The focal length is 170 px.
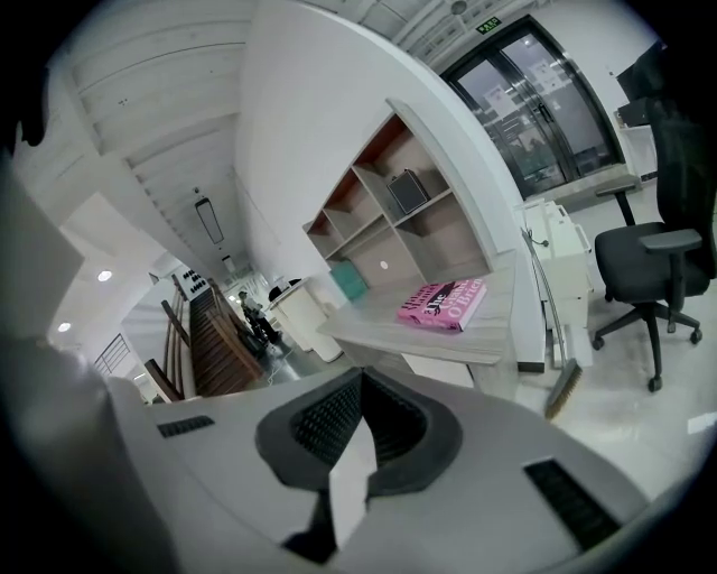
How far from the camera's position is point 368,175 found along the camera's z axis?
0.575 metres

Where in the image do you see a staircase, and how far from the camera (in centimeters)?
(213, 342), 271.8 centimeters

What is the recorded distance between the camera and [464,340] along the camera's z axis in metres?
0.313

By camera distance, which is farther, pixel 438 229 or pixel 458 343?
pixel 438 229

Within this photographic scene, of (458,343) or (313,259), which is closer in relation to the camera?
(458,343)

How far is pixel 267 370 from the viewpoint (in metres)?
2.262

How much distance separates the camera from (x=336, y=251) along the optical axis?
1.033 m

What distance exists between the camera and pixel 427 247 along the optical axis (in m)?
0.680

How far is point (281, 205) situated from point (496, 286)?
163.3cm

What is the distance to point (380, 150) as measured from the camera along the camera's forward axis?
53.8cm

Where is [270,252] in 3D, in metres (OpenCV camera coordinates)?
(-1.411, -0.507, 2.386)

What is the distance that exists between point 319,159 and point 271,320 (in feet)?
13.975

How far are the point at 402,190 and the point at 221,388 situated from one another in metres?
3.626

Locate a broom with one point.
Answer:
(565, 388)

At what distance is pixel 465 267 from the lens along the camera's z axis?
575 mm

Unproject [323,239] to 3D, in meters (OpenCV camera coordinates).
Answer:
(-0.265, -0.313, 1.102)

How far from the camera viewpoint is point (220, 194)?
1871 millimetres

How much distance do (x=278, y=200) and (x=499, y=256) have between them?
5.418 feet

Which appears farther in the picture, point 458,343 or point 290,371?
point 290,371
